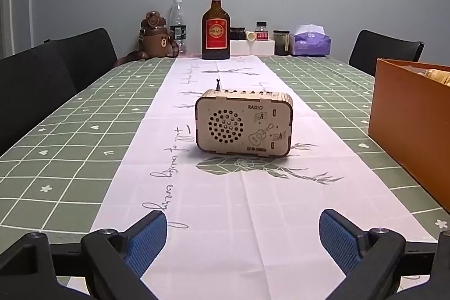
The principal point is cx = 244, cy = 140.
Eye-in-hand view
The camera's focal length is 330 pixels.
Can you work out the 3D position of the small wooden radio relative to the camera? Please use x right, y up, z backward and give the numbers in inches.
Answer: (0.1, 0.5, -15.0)
